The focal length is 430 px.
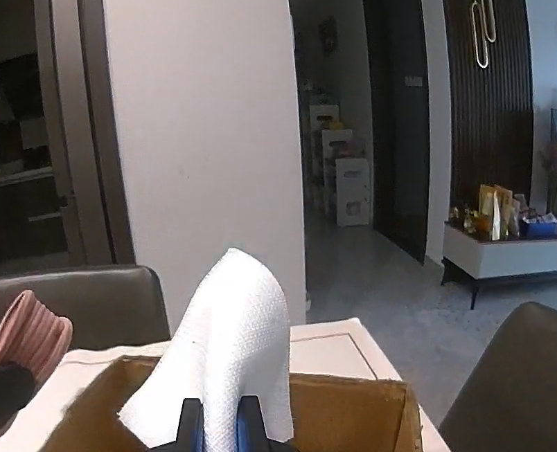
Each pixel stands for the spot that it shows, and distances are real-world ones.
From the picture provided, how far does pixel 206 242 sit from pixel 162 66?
1.965 feet

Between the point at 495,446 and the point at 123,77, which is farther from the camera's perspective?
the point at 123,77

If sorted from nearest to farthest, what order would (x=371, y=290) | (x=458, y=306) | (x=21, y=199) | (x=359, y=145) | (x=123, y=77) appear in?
(x=123, y=77)
(x=458, y=306)
(x=371, y=290)
(x=21, y=199)
(x=359, y=145)

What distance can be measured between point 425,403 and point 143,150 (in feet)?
4.47

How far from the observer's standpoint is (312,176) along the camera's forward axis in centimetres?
393.4

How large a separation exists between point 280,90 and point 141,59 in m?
0.45

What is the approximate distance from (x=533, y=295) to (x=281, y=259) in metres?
1.73

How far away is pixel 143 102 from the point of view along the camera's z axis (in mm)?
1258

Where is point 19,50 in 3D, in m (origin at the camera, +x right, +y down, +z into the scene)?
(-2.011, -1.539, 2.827)

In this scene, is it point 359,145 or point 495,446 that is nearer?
point 495,446

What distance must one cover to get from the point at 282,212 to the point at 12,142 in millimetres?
2939

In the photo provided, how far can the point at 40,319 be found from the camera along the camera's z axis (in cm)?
13.4

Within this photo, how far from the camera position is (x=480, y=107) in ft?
7.45

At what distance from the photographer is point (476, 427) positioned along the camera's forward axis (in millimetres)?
428

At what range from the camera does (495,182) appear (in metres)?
2.41

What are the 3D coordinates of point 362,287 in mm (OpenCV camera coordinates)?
(507, 356, 2510)

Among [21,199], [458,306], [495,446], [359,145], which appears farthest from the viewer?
[359,145]

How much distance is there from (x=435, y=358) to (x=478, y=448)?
148.6 cm

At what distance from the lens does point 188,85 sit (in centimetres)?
127.3

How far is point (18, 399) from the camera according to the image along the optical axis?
12.1 centimetres

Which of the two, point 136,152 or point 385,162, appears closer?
point 136,152

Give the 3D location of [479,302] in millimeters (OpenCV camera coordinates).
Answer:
(1172, 394, 2248)

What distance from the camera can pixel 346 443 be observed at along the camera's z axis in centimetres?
29.1
